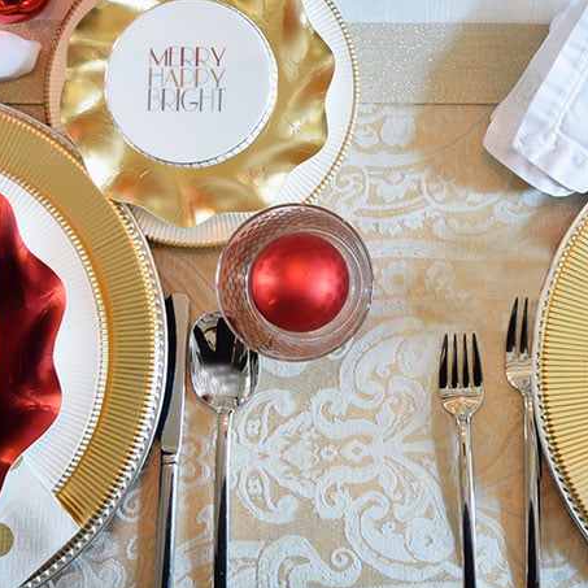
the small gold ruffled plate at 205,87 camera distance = 70 centimetres
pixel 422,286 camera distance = 72 centimetres
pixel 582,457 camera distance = 67 centimetres
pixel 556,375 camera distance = 68 centimetres
